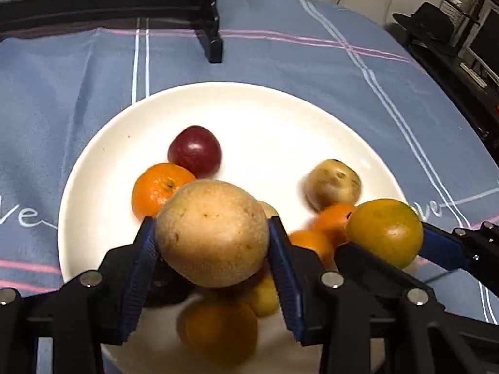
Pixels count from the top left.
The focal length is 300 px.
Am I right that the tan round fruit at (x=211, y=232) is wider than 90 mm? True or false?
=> false
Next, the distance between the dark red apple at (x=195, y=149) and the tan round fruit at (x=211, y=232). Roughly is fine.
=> approximately 105 mm
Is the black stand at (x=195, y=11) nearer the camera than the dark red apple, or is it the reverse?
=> the dark red apple
